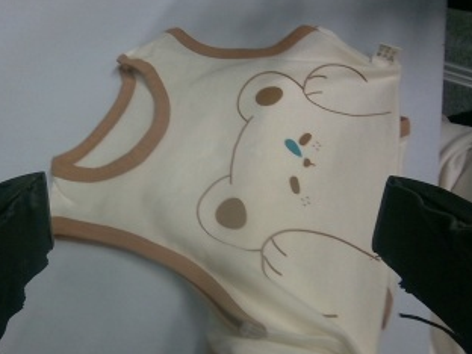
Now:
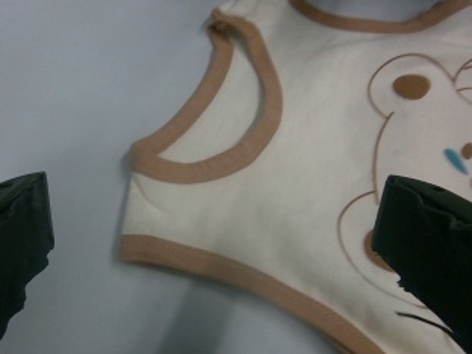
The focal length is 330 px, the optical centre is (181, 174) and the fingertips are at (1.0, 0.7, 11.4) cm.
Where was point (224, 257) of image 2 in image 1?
[115, 229]
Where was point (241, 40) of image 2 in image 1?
[142, 75]
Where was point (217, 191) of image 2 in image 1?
[113, 185]
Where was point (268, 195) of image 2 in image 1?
[151, 185]
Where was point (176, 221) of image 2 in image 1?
[83, 207]
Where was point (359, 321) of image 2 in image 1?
[201, 262]
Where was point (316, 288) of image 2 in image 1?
[175, 243]
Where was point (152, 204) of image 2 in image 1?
[66, 197]
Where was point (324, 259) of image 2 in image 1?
[182, 223]
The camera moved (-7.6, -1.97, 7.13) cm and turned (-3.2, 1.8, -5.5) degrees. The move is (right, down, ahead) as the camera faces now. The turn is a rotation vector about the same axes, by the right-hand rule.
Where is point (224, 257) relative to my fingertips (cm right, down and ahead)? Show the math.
Same point in image 1: (115, 229)
Lens distortion: small
With the camera's turn undone = (115, 229) rotated by (3.2, -1.8, 5.5) degrees = (101, 204)
Parallax in x = 101 - 224 = -123 px
Pixels from centre = 101 - 181 = -80 px
Depth = (focal length * move right - pixels from centre * move ahead) / parallax = (330 * (-7.6) - (-80) * 7.13) / (-123) = (-2508 - (-570.4)) / (-123) = -1937.6 / (-123) = 15.8 cm
Right of the camera = (x - centre x) * depth / focal length = (224 - 181) * 15.8 / 330 = 2.1 cm
Down from the camera = (y - centre y) * depth / focal length = (257 - 174) * 15.8 / 330 = 4.0 cm
Offset = (right, down, depth) - fingertips = (2.1, 4.0, 15.8) - (1.0, 0.7, 11.4) = (1.1, 3.3, 4.4) cm
Between the fingers? no
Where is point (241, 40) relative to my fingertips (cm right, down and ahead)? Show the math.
Same point in image 1: (142, 75)
Lens distortion: small
With the camera's turn undone = (142, 75) rotated by (3.2, -1.8, 5.5) degrees = (141, 50)
Parallax in x = 141 - 241 = -100 px
Pixels from centre = 141 - 181 = -40 px
Depth = (focal length * move right - pixels from centre * move ahead) / parallax = (330 * (-7.6) - (-40) * 7.13) / (-100) = (-2508 - (-285.2)) / (-100) = -2222.8 / (-100) = 22.2 cm
Right of the camera = (x - centre x) * depth / focal length = (241 - 181) * 22.2 / 330 = 4.0 cm
Down from the camera = (y - centre y) * depth / focal length = (40 - 174) * 22.2 / 330 = -9.0 cm
Offset = (right, down, depth) - fingertips = (4.0, -9.0, 22.2) - (1.0, 0.7, 11.4) = (3.0, -9.7, 10.8) cm
Between the fingers? no
